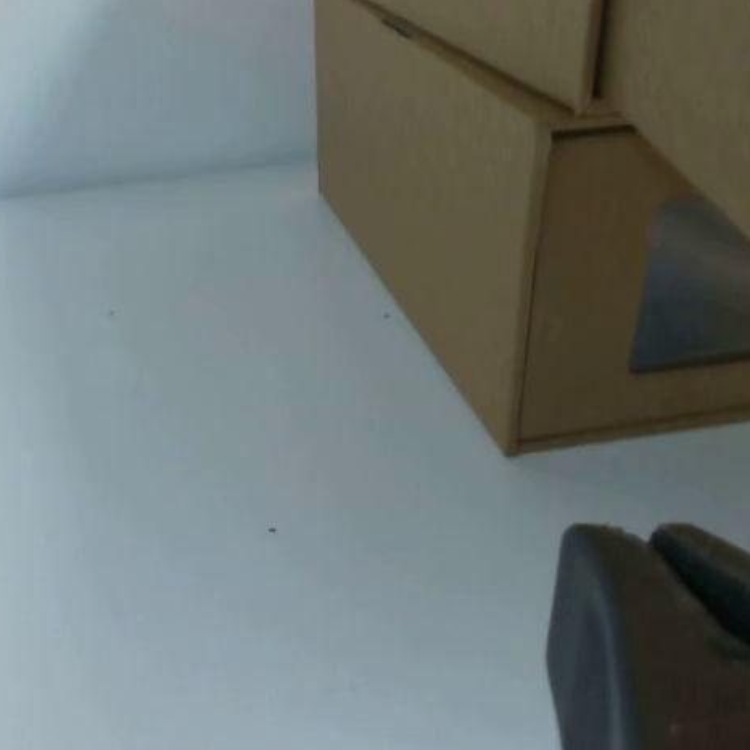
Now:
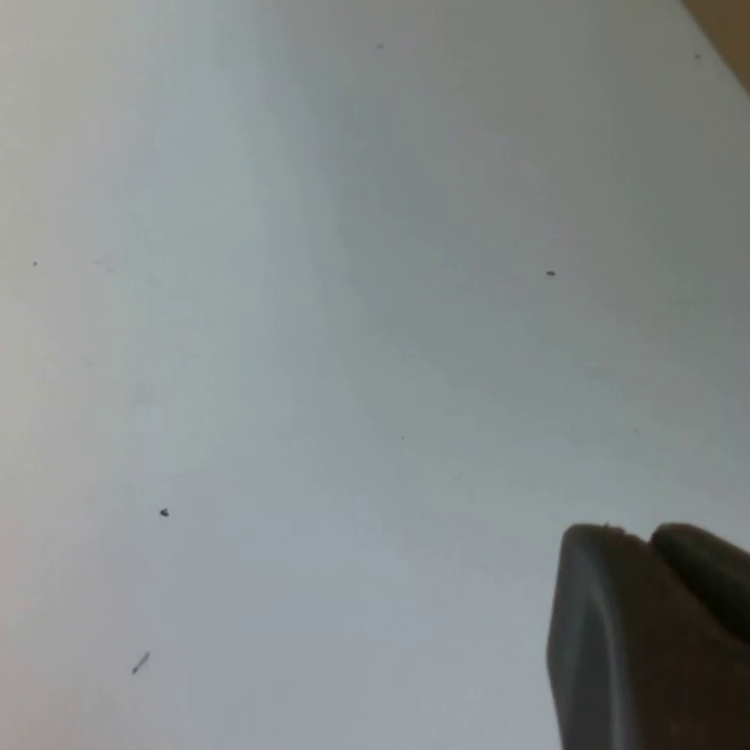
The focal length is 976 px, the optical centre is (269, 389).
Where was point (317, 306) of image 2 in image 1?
[60, 589]
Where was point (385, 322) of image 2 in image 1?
[126, 600]
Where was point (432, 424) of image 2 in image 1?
[173, 705]
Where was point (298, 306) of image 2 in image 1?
[40, 591]
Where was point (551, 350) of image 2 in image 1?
[281, 615]
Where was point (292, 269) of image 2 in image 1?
[34, 553]
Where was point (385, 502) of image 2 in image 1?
out of view
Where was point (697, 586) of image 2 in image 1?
on the gripper
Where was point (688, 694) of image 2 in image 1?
on the gripper
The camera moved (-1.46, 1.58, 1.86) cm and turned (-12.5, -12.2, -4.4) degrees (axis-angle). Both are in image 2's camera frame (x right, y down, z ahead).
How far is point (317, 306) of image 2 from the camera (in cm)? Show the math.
Same point in image 1: (60, 589)
Lens distortion: small
With the camera's turn undone = (60, 589) rotated by (12.5, 12.2, 4.4) degrees = (267, 363)
Shift in y = 363 − 306 = 57 px
Pixels from centre = 363 − 389 = -26 px
Depth = (focal length × move down − pixels from centre × move ahead) ÷ shift = (976 × 1.58 − (-26) × 1.86) ÷ 57 = (1542.08 − (-48.36)) ÷ 57 = 1590.44 ÷ 57 = 27.9 cm
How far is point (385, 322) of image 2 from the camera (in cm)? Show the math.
Same point in image 1: (126, 600)
Lens distortion: small
With the camera's turn undone = (126, 600) rotated by (12.5, 12.2, 4.4) degrees = (329, 379)
Shift in y = 379 − 322 = 57 px
Pixels from centre = 379 − 389 = -10 px
Depth = (focal length × move down − pixels from centre × move ahead) ÷ shift = (976 × 1.58 − (-10) × 1.86) ÷ 57 = (1542.08 − (-18.6)) ÷ 57 = 1560.68 ÷ 57 = 27.4 cm
